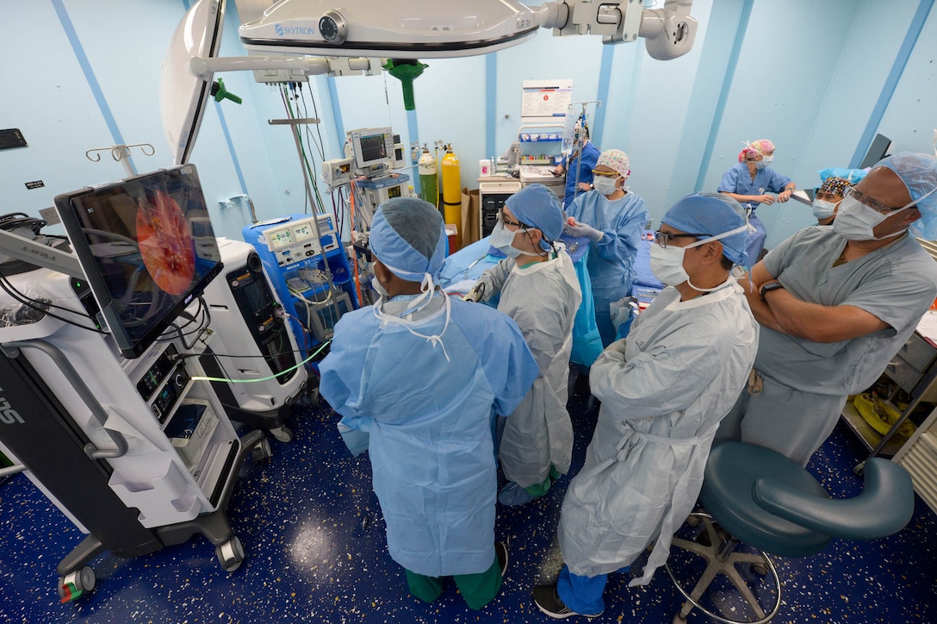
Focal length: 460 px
- Tell me how far it is between the face mask seen at (860, 221) and the video monitor on cart seen at (144, 251).
A. 568.1 cm
B. 100.8 cm
C. 319.2 cm
D. 179.3 cm
- D
- What is the length of the face mask seen at (860, 221) at its widest or tallest, whichever is longer?
A. 9.2 cm
B. 4.5 cm
C. 18.7 cm
- C
- I want to know how far the face mask seen at (860, 221) is from the camera.
A. 196.4 cm
B. 331.6 cm
C. 68.9 cm
D. 116.4 cm
- D
- camera to the video monitor on cart distance pls
A. 48.0 cm
B. 113.1 cm
C. 73.7 cm
D. 31.3 cm
- B
